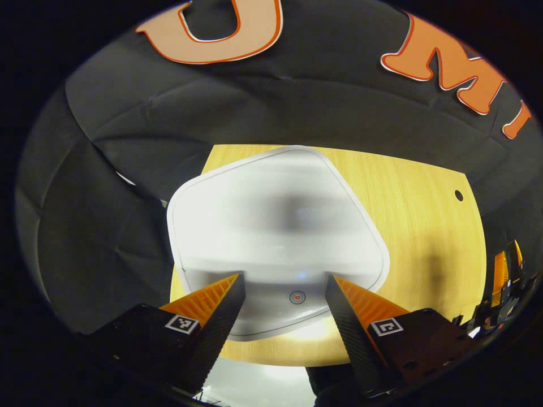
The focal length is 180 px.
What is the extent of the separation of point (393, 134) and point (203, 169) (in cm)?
55.6

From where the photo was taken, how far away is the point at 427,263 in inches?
13.85

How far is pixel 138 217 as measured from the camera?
55.1 cm

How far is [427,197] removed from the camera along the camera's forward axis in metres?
0.447

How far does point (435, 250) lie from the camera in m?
0.365

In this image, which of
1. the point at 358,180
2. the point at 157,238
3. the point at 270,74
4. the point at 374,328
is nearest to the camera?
the point at 374,328

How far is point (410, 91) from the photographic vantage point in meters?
0.219

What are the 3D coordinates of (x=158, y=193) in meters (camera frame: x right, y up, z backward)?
(-0.469, 0.049, -0.641)

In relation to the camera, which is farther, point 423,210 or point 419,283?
point 423,210

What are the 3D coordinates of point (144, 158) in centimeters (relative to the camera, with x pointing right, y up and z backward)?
(-43.8, 17.3, -49.1)

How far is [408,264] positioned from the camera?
1.191 feet

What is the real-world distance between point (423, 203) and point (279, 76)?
0.587 metres

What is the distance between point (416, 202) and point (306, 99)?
18.81 inches

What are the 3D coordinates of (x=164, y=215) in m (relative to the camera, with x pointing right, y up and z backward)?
(-0.457, -0.054, -0.672)

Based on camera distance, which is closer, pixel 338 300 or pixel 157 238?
pixel 338 300

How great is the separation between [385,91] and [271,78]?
23.8 centimetres

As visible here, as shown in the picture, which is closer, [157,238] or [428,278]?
[428,278]

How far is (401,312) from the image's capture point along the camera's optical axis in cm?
6.8

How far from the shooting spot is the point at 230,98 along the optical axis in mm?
336

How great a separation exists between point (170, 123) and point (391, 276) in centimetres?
74.4

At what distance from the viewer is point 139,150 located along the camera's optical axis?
0.454 metres

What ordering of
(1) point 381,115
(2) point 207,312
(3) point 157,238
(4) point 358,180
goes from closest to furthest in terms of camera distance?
(2) point 207,312
(1) point 381,115
(4) point 358,180
(3) point 157,238

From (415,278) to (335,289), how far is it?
0.431 m
